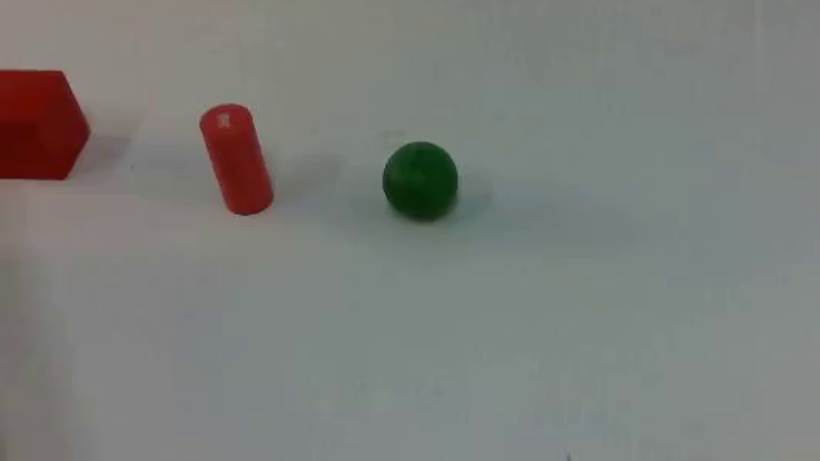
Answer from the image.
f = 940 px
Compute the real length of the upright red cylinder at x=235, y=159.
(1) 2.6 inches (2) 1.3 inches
(1) 2.6 inches
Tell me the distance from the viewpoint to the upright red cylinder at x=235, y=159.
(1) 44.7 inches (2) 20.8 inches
(2) 20.8 inches
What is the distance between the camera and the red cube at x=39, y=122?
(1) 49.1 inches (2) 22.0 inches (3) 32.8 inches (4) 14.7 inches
(2) 22.0 inches
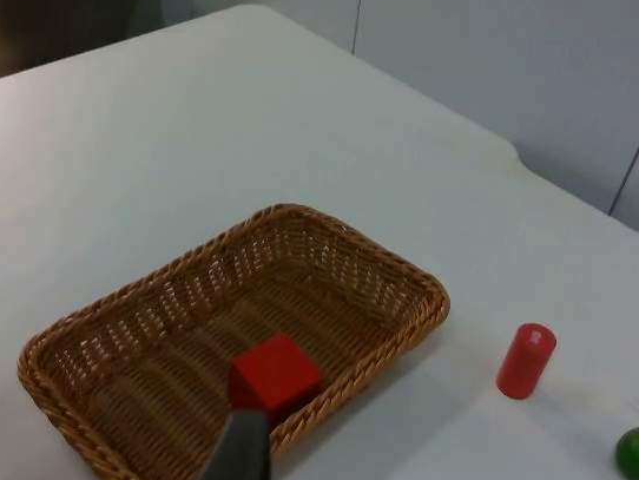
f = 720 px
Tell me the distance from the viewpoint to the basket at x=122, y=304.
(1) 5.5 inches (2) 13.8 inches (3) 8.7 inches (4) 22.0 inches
(4) 22.0 inches
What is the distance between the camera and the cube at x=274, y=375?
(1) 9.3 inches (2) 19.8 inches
(2) 19.8 inches
